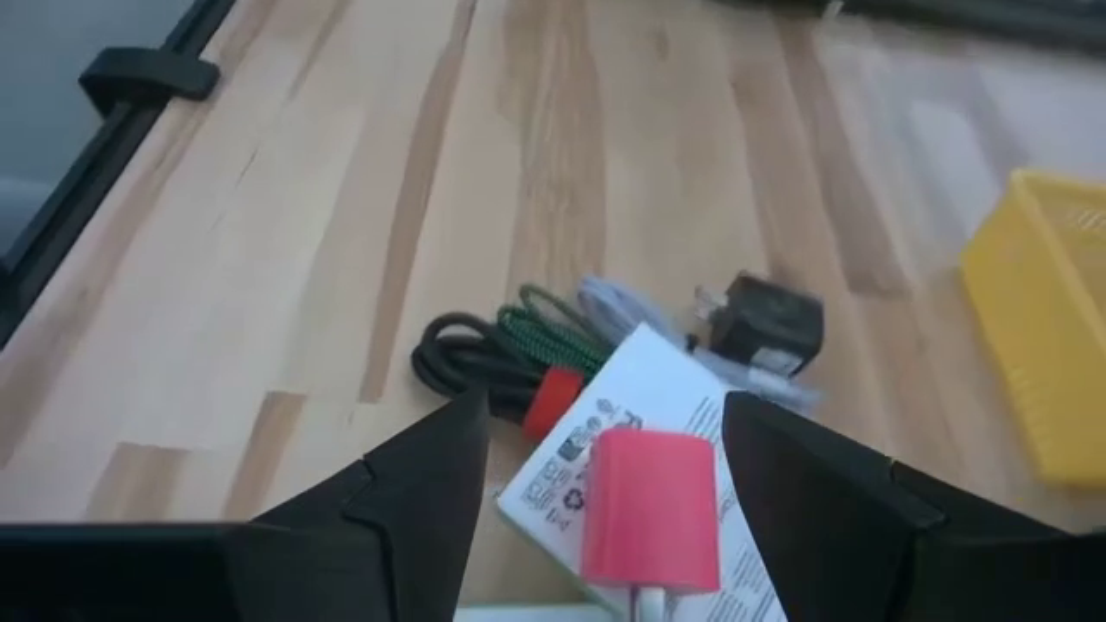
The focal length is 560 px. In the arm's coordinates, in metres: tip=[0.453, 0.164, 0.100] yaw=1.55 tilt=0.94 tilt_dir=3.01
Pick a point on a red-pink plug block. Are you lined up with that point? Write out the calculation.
Red-pink plug block: at (650, 524)
Going straight down, the gripper lands at: (552, 505)
Gap right in the image ≈ 0.019 m
Gap up in the image ≈ -0.013 m
Image right, in the arm's axes = (cos(yaw), sin(yaw)) = (cos(1.55), sin(1.55)) = (0.021, 1.000)
Image up, in the arm's axes = (-sin(yaw), cos(yaw)) = (-1.000, 0.021)
Move = gap right * image right + gap up * image up = 0.019 * (0.021, 1.000) + (-0.013) * (-1.000, 0.021) = (0.013, 0.019) m
Goal = tip + move = (0.453, 0.164) + (0.013, 0.019) = (0.466, 0.183) m
Length of the move = sqrt(0.013^2 + 0.019^2) = 0.023 m
Lined up (within 0.02 m)? 0.023 >= 0.02, so no
